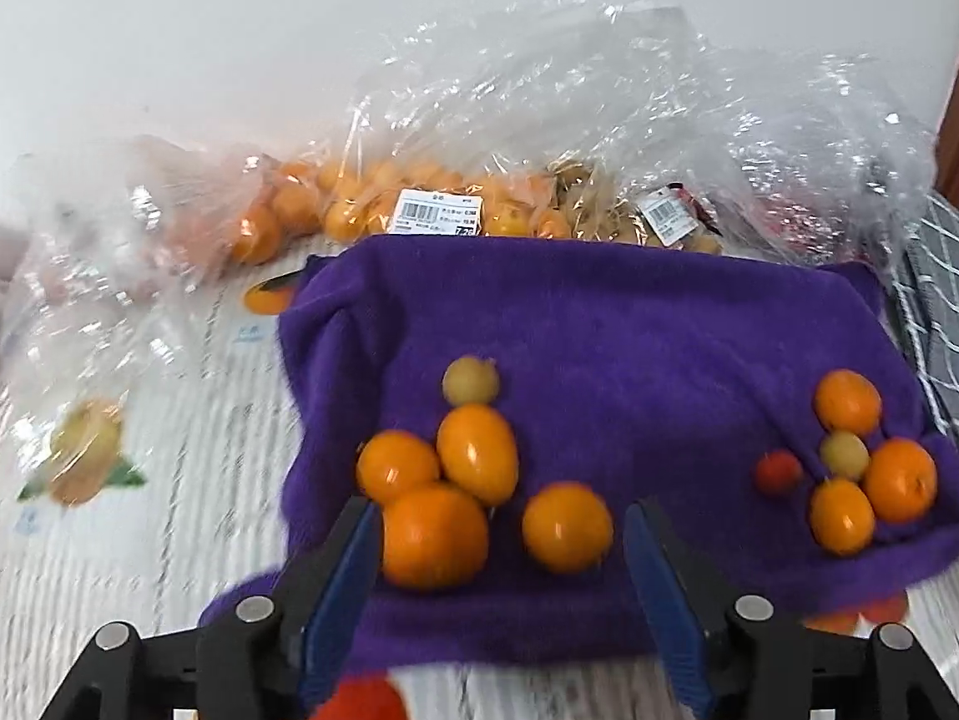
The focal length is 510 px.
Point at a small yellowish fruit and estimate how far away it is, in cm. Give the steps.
Pixel: (471, 380)
Edges: (442, 384), (499, 376)
Size in pixels = √((499 − 442)² + (384 − 376)²) = 58 px
Real size ≈ 2.7 cm
Distance = focal length × real size ÷ size in pixels = 510 × 2.7 ÷ 58 = 23.7 cm
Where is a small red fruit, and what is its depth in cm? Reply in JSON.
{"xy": [778, 472], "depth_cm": 21.0}
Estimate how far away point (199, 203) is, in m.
0.256
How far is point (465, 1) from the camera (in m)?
0.310
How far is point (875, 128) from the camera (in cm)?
26.3
